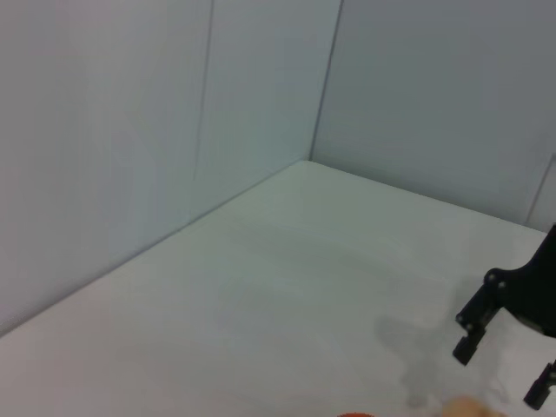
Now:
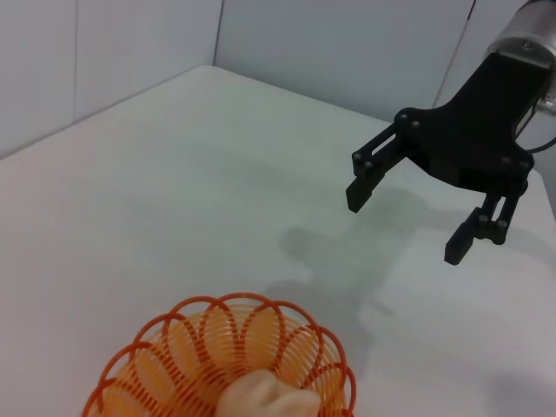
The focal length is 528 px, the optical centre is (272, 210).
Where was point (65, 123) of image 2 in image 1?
[182, 224]
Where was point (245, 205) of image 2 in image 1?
[350, 306]
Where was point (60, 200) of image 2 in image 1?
[180, 301]
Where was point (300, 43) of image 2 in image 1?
[395, 138]
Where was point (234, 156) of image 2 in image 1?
[335, 254]
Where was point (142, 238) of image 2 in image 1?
[255, 341]
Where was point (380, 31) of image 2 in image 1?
[478, 126]
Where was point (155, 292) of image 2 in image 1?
[270, 401]
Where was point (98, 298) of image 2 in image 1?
[217, 405]
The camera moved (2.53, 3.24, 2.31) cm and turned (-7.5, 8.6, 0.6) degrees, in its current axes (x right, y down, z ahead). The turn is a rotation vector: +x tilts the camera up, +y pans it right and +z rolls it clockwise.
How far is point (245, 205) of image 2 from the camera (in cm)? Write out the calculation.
Same point in image 1: (350, 306)
Lens distortion: small
With the camera's turn undone = (350, 306) rotated by (7.5, -8.6, -0.6) degrees = (270, 235)
Parallax in y = 235 - 205 = 30 px
Pixels from centre = 235 - 210 = 25 px
Depth = (focal length * move down - pixels from centre * move ahead) / parallax = (528 * 3.24 - 25 * 2.31) / 30 = (1710.72 - 57.75) / 30 = 1652.97 / 30 = 55.1 cm
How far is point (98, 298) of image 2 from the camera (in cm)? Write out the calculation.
Same point in image 1: (217, 405)
Lens distortion: small
With the camera's turn undone = (217, 405) rotated by (7.5, -8.6, -0.6) degrees = (140, 335)
Parallax in x = 140 - 98 = 42 px
Pixels from centre = 140 - 272 = -132 px
Depth = (focal length * move right - pixels from centre * move ahead) / parallax = (528 * 2.53 - (-132) * 2.31) / 42 = (1335.84 - (-304.92)) / 42 = 1640.76 / 42 = 39.1 cm
